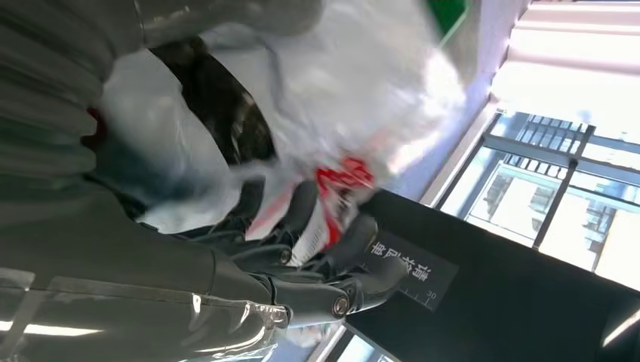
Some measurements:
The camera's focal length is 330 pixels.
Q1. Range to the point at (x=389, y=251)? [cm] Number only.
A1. 31

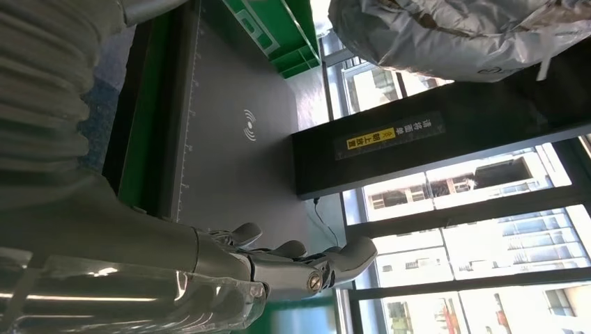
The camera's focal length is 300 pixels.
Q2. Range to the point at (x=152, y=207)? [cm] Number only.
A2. 30

